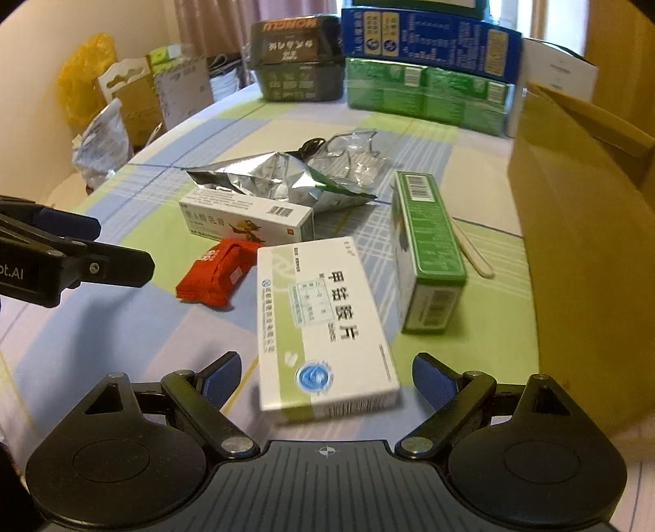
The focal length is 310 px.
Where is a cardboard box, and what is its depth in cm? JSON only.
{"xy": [326, 362], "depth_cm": 15.6}
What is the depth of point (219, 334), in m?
0.200
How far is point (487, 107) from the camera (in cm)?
36.0
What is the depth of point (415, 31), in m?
0.324
